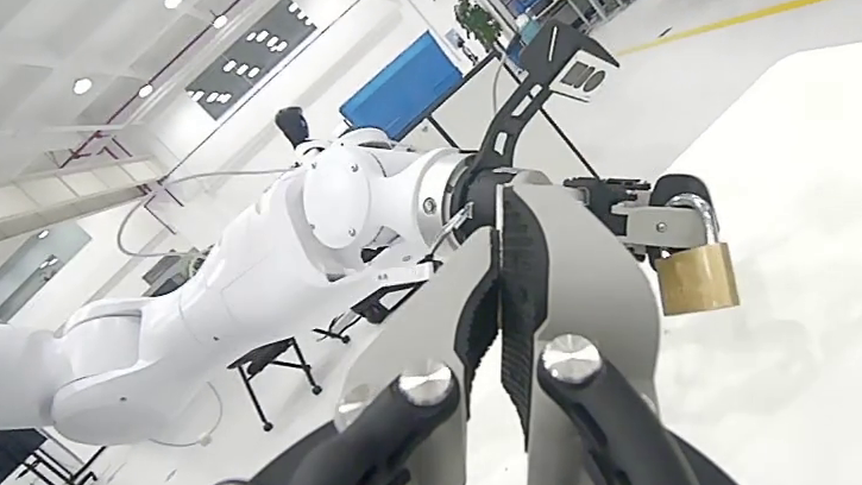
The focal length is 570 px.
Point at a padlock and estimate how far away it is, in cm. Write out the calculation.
Pixel: (698, 275)
Endpoints: (659, 259), (725, 246)
Size in pixels = √((725 - 659)² + (259 - 246)²) = 67 px
True size ≈ 3.4 cm
Depth = focal length · true size / size in pixels = 570 · 3.4 / 67 = 28.9 cm
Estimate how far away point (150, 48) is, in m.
5.400
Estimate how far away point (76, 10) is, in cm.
419.3
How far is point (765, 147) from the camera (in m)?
0.513
